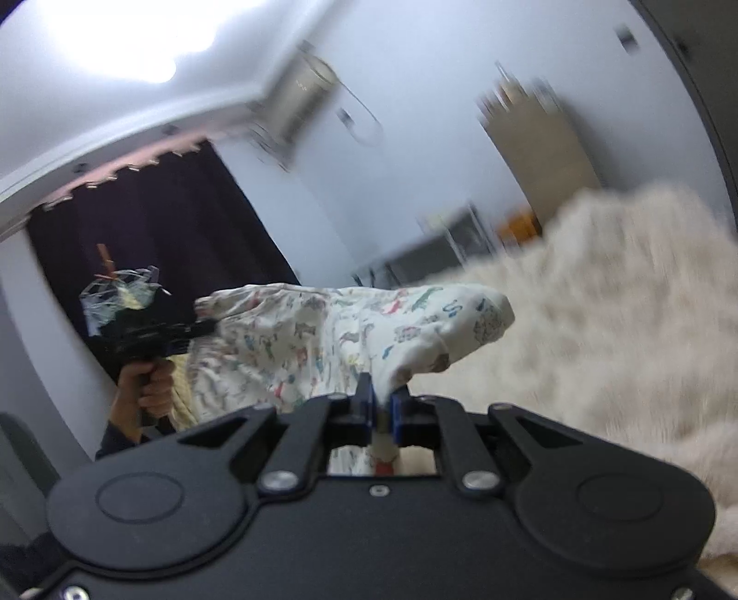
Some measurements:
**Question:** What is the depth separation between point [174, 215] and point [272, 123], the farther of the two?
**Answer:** By about 0.55 m.

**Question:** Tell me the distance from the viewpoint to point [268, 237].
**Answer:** Around 2.46 m.

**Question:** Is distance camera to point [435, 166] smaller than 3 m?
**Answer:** Yep

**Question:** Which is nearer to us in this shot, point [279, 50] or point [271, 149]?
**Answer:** Point [279, 50], by the look of it.

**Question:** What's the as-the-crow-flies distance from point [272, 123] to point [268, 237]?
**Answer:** 1.07 m or so.

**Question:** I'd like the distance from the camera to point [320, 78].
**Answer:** About 2.09 m.

